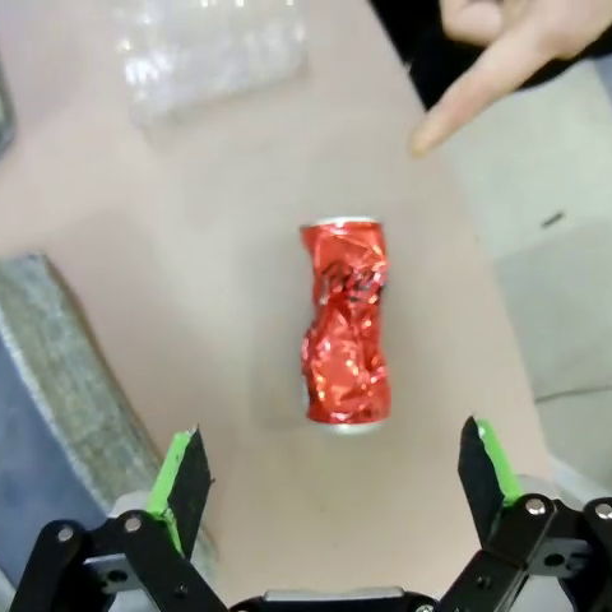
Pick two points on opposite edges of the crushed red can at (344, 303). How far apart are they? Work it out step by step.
Actual span ≈ 12.2 cm
Edge pixels: (342, 217), (347, 431)
Span in pixels = √((347 − 342)² + (431 − 217)²) = 214 px
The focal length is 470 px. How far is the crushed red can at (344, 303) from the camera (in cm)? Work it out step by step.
Distance = focal length × actual span ÷ span in pixels = 470 × 12.2 ÷ 214 = 26.8 cm
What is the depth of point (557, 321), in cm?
126.9
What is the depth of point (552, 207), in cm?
124.1
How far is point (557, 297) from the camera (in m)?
1.263
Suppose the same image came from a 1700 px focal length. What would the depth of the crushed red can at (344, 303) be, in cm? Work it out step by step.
Distance = focal length × actual span ÷ span in pixels = 1700 × 12.2 ÷ 214 = 96.9 cm
